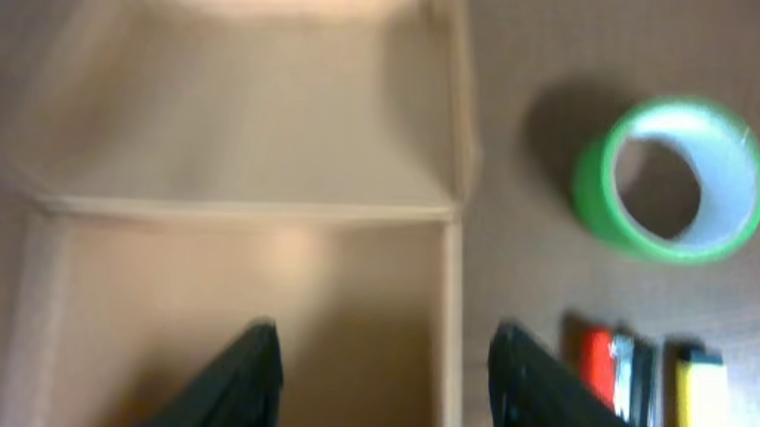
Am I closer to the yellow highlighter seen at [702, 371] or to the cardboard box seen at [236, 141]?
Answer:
the cardboard box
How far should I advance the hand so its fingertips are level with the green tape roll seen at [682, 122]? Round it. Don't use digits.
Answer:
twenty centimetres
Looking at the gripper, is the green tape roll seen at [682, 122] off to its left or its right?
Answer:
right
